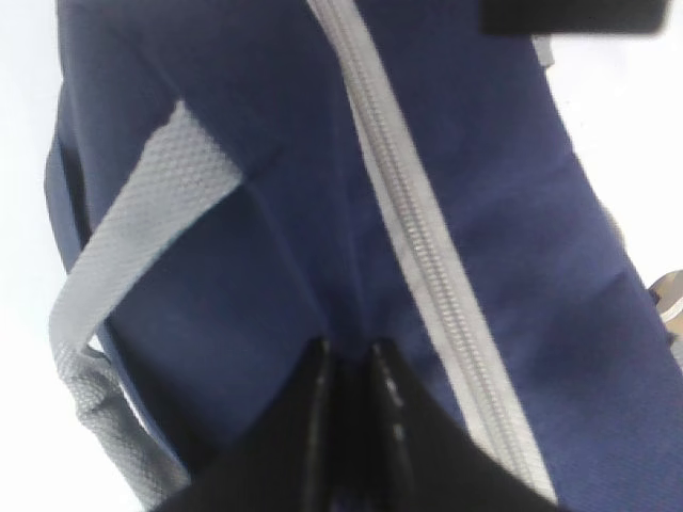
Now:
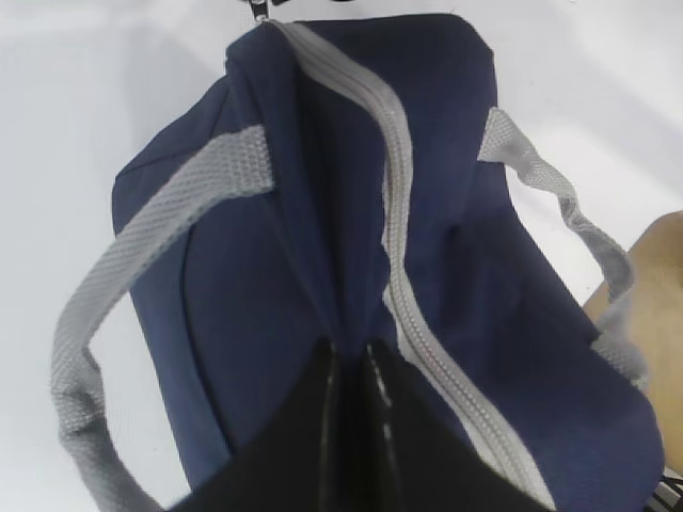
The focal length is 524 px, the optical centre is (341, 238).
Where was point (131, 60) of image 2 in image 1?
out of view
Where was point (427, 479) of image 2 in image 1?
on the gripper
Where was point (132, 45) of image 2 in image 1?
out of view
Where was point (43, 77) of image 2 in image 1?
out of view
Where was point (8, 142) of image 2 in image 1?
out of view
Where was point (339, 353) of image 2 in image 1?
on the gripper
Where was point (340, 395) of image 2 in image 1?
on the gripper
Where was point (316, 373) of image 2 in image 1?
on the gripper
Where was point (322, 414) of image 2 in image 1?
on the gripper
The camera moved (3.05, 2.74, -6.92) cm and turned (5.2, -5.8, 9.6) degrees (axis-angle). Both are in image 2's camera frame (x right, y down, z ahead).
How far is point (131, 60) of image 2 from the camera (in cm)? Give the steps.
In image 1: out of view, so can't triangulate
Depth by eye ≈ 29.8 cm
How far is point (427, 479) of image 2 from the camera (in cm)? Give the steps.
In image 1: it moves with the camera, so can't triangulate
Depth by eye ≈ 6.7 cm
